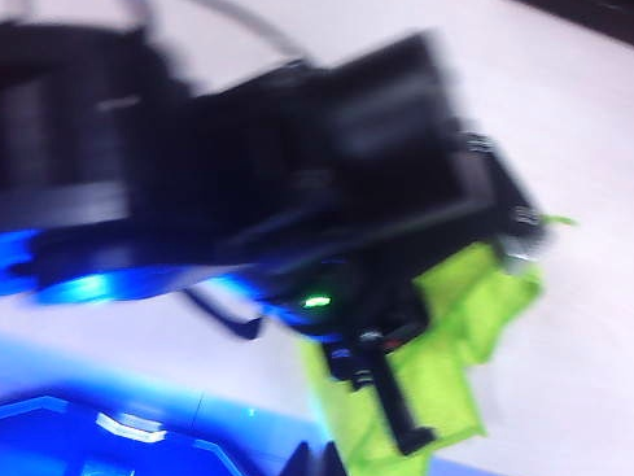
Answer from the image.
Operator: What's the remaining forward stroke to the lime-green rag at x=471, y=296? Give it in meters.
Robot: 0.223 m
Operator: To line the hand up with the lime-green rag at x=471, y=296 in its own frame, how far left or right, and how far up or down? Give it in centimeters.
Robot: right 6.6 cm, then down 14.7 cm
